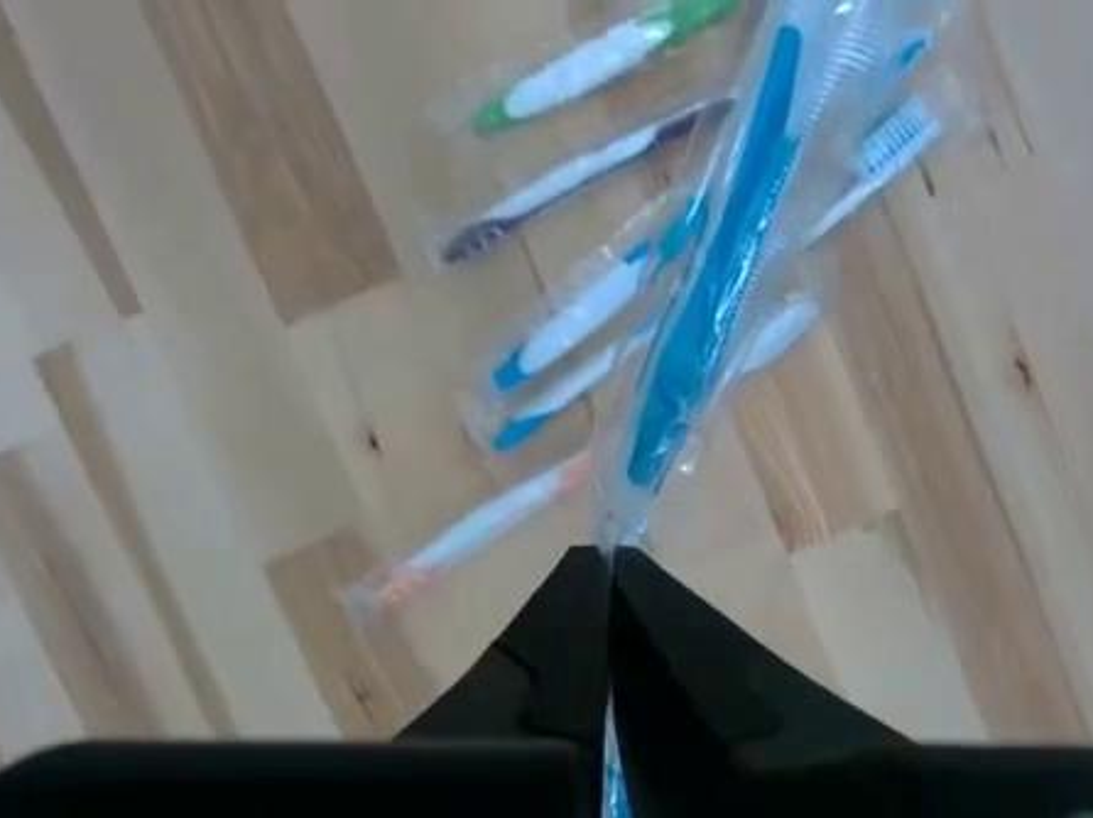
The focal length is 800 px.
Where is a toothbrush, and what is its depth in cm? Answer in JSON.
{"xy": [672, 126], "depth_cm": 26.9}
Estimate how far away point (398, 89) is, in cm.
27.3
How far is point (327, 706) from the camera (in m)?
0.294
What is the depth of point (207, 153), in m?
0.275
